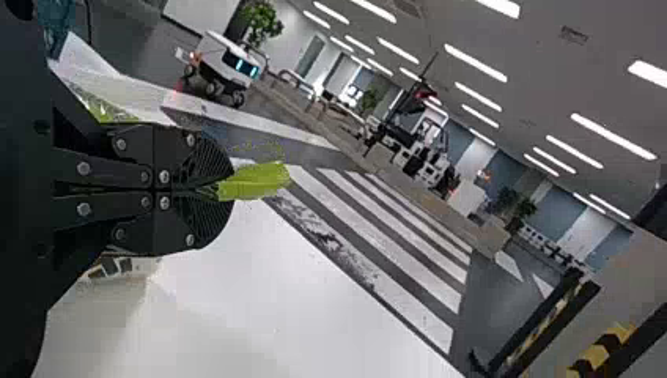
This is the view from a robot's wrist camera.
**Question:** Give me the direct distance from pixel (198, 92) to pixel (353, 211). (in feet)
**Answer:** 8.9 feet.

**Question:** Give me the direct distance from pixel (598, 279) to pixel (81, 290). (in feet)
**Answer:** 9.2 feet.

**Question:** Give me the direct distance from pixel (350, 205) to pixel (623, 284). (in feet)
**Answer:** 8.1 feet.

